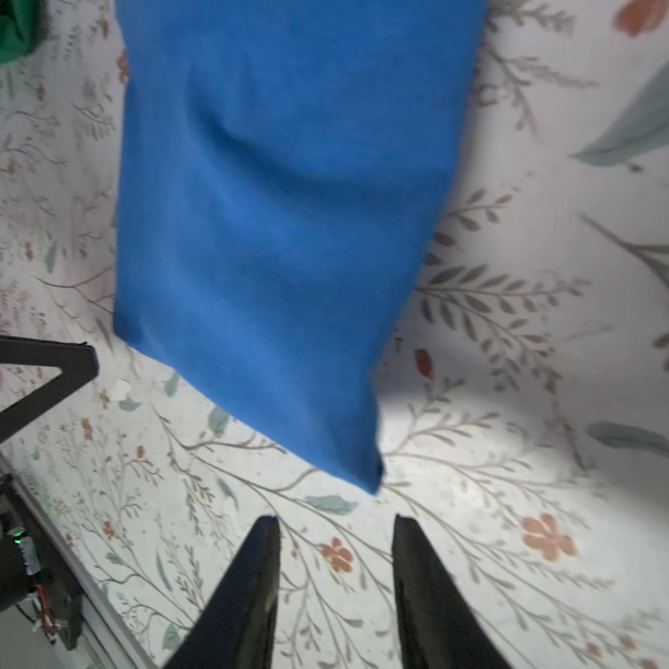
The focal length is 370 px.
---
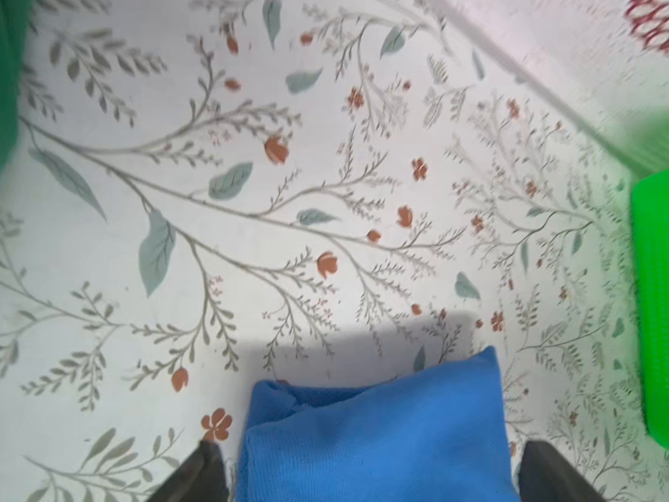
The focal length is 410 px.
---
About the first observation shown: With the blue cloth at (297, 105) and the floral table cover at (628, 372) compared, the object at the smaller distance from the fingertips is the floral table cover.
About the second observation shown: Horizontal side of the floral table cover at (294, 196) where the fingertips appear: right
